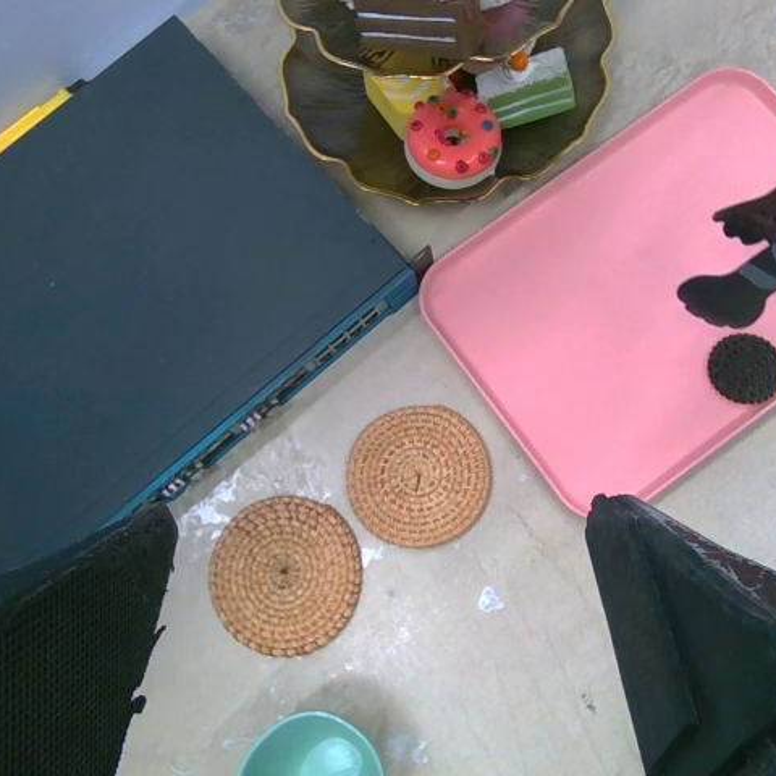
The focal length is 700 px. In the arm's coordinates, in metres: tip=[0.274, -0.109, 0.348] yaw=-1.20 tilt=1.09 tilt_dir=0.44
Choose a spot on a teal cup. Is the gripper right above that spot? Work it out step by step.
Teal cup: at (311, 744)
Going straight down, the gripper lands at: (474, 555)
Offset right in the image ≈ -0.104 m
Offset up in the image ≈ -0.117 m
Image right, in the arm's axes = (cos(yaw), sin(yaw)) = (cos(-1.20), sin(-1.20)) = (0.362, -0.932)
Image up, in the arm's axes = (-sin(yaw), cos(yaw)) = (0.932, 0.362)
Move = offset right × image right + offset up × image up = -0.104 × (0.362, -0.932) + (-0.117) × (0.932, 0.362) = (-0.147, 0.055) m
Target = tip + move = (0.274, -0.109) + (-0.147, 0.055) = (0.127, -0.054) m
Length of the move = √((-0.147)² + 0.055²) = 0.157 m
Lined up (within 0.02 m)? 0.157 ≥ 0.02, so no
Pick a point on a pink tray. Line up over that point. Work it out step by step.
Pink tray: at (558, 319)
Going straight down, the gripper lands at: (474, 555)
Offset right in the image ≈ 0.062 m
Offset up in the image ≈ 0.164 m
Image right, in the arm's axes = (cos(yaw), sin(yaw)) = (cos(-1.20), sin(-1.20)) = (0.362, -0.932)
Image up, in the arm's axes = (-sin(yaw), cos(yaw)) = (0.932, 0.362)
Move = offset right × image right + offset up × image up = 0.062 × (0.362, -0.932) + 0.164 × (0.932, 0.362) = (0.175, 0.002) m
Target = tip + move = (0.274, -0.109) + (0.175, 0.002) = (0.449, -0.107) m
Length of the move = √(0.175² + 0.002²) = 0.175 m
Lined up to begin with (within 0.02 m)? 0.175 ≥ 0.02, so no
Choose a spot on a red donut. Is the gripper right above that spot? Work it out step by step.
Red donut: at (455, 125)
Going straight down, the gripper lands at: (474, 555)
Offset right in the image ≈ -0.007 m
Offset up in the image ≈ 0.287 m
Image right, in the arm's axes = (cos(yaw), sin(yaw)) = (cos(-1.20), sin(-1.20)) = (0.362, -0.932)
Image up, in the arm's axes = (-sin(yaw), cos(yaw)) = (0.932, 0.362)
Move = offset right × image right + offset up × image up = -0.007 × (0.362, -0.932) + 0.287 × (0.932, 0.362) = (0.265, 0.110) m
Target = tip + move = (0.274, -0.109) + (0.265, 0.110) = (0.539, 0.001) m
Length of the move = √(0.265² + 0.110²) = 0.287 m
Lined up (within 0.02 m)? 0.287 ≥ 0.02, so no
